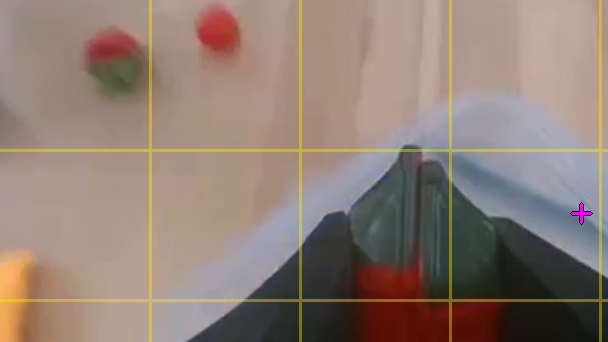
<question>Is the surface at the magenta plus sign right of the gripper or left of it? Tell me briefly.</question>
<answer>Confirmed: right.</answer>
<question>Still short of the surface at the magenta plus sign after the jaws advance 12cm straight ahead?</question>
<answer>Yes.</answer>
